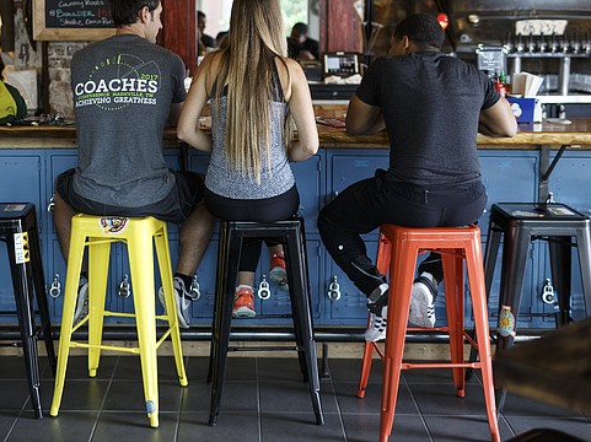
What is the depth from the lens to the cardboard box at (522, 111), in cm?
405.5
